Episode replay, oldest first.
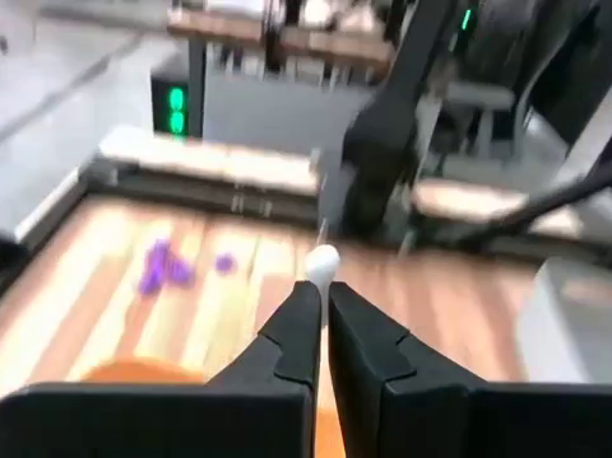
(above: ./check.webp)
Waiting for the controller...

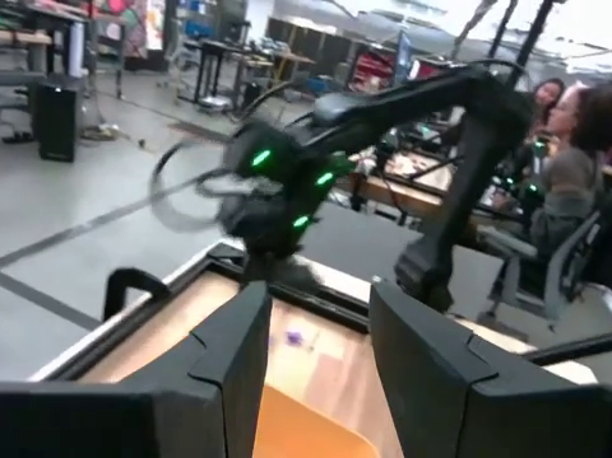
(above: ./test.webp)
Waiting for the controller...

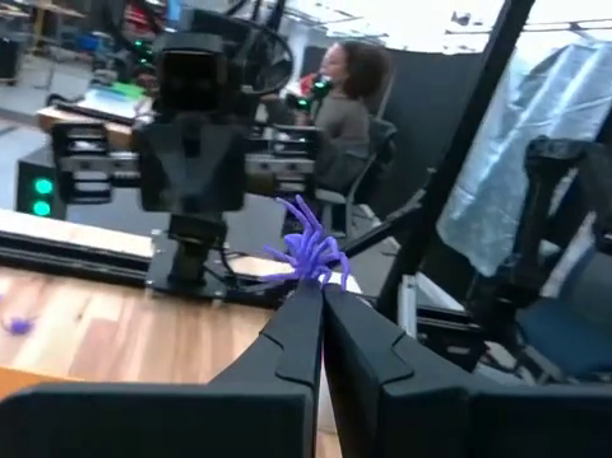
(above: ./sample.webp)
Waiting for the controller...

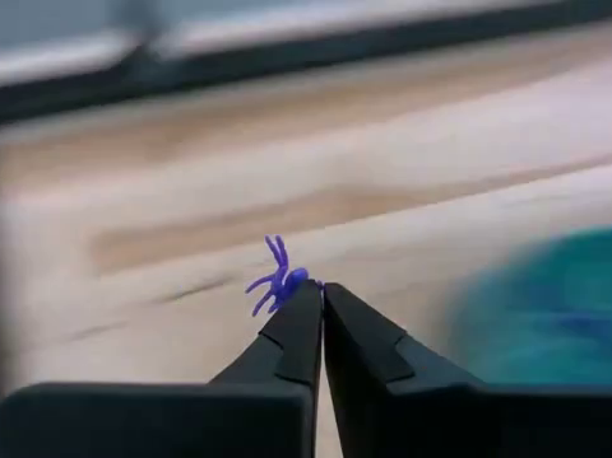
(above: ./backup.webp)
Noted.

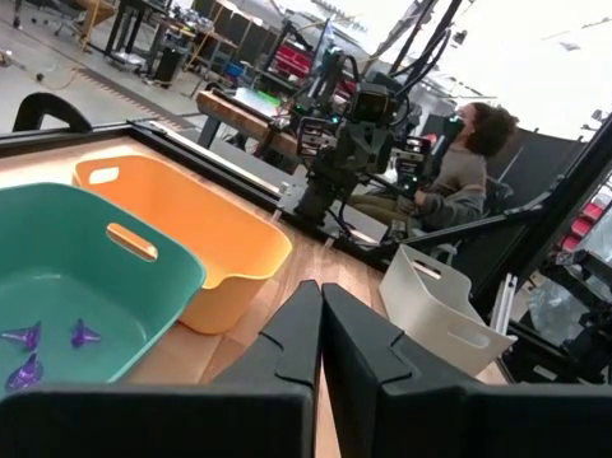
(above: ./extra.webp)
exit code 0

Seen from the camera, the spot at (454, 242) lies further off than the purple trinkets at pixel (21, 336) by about 0.487 m.
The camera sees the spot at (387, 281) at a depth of 0.664 m.
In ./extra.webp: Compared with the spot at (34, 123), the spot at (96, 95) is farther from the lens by 3.369 m.
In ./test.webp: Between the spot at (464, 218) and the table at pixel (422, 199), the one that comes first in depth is the spot at (464, 218).
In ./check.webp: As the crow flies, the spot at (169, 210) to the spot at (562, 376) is 0.460 m.
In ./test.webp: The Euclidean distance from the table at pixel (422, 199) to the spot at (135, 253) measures 1.613 m.
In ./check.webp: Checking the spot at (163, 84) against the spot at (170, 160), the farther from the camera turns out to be the spot at (163, 84).
